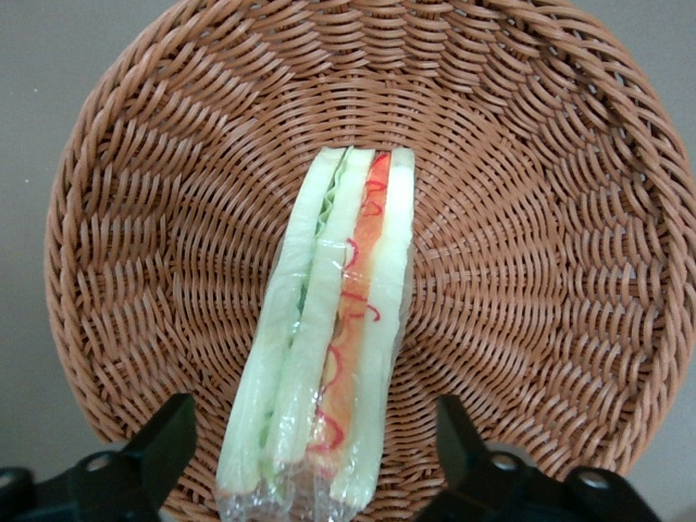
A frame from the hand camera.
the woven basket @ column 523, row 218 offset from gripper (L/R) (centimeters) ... 10.0 right
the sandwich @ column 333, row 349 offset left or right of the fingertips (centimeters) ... 0.6 right
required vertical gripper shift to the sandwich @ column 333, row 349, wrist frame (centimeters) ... 3.0 up
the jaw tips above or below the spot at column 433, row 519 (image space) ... above
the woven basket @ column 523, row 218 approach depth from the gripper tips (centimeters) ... 6.2
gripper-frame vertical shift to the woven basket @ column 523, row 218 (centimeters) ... 6.8 up
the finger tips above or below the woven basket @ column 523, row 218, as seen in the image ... below
